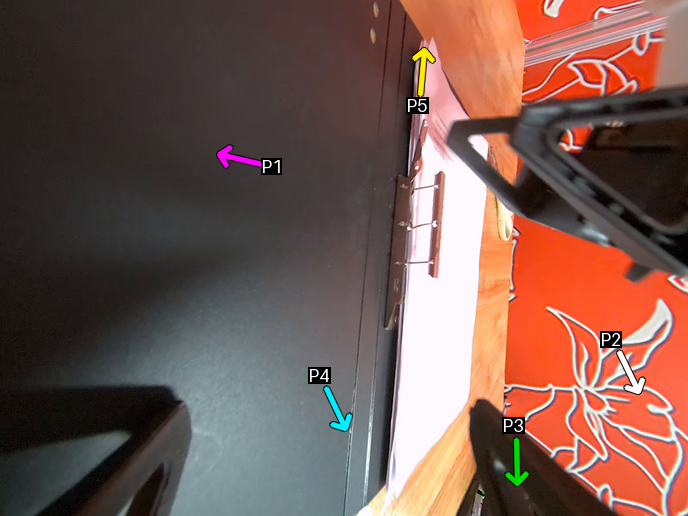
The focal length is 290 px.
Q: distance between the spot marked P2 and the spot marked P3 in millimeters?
about 758 millimeters
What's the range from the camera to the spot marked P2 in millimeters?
about 605 millimeters
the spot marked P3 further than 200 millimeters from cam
no
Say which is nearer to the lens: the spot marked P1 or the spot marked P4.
the spot marked P1
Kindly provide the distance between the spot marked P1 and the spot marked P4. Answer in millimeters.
about 151 millimeters
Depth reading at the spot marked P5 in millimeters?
about 215 millimeters
